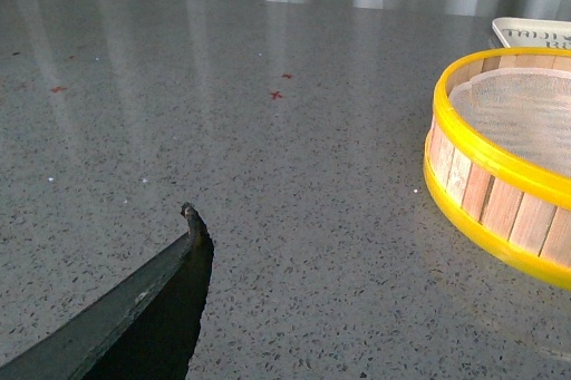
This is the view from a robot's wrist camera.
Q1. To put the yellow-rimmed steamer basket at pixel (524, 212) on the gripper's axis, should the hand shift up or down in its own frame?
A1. It's down in the gripper's frame.

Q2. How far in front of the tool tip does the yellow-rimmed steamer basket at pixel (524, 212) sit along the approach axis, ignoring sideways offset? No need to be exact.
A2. Close to 111 mm.

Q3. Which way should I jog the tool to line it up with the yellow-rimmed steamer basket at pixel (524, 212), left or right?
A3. Looks like right.

